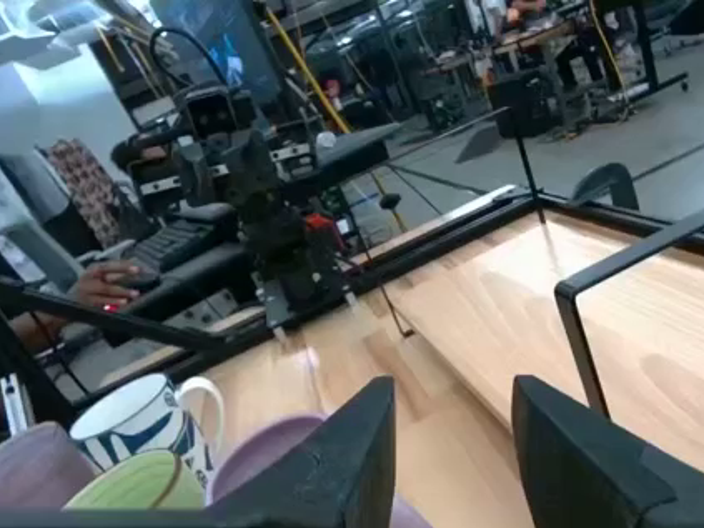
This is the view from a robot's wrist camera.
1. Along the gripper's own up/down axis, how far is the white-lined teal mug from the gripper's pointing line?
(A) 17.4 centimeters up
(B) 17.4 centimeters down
(B) 17.4 centimeters down
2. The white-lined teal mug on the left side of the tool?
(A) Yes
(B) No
(A) Yes
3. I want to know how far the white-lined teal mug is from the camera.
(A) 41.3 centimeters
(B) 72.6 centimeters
(A) 41.3 centimeters
